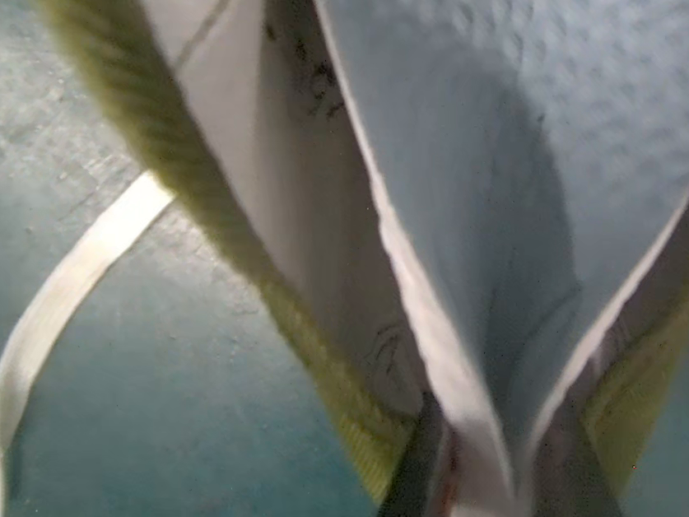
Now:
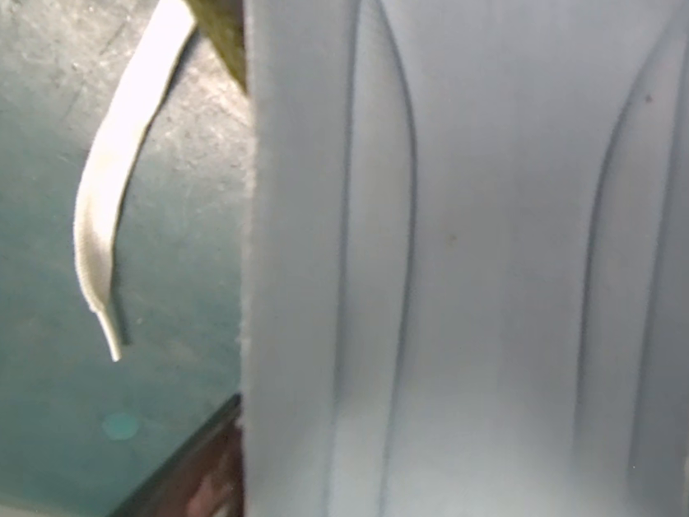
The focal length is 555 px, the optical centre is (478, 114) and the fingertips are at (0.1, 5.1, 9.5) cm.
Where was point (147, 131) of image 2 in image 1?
[89, 298]
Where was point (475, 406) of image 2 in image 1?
out of view
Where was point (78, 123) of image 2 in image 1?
[18, 285]
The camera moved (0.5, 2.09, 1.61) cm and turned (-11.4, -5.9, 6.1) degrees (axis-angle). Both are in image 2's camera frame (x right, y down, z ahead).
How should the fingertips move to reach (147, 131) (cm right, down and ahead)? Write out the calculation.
Same point in image 1: (89, 298)
Lens distortion: small, but non-square pixels can throw off triangulation
Estimated depth: about 15.0 cm
Right of the camera = (x - centre x) * depth / focal length = (147 - 478) * 15.0 / 555 = -8.9 cm
Down from the camera = (y - centre y) * depth / focal length = (131 - 114) * 15.0 / 555 = 0.5 cm
Offset = (right, down, depth) - fingertips = (-8.9, 0.5, 15.0) - (0.1, 5.1, 9.5) = (-9.0, -4.6, 5.5) cm
Between the fingers? no
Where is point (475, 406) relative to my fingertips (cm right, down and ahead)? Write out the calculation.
Same point in image 1: out of view, so can't triangulate
Estimated depth: about 8.0 cm
Right of the camera: about -0.1 cm
Down from the camera: about 3.9 cm
Offset = (right, down, depth) - fingertips = (-0.1, 3.9, 8.0) - (0.1, 5.1, 9.5) = (-0.2, -1.2, -1.5) cm
Between the fingers? maybe
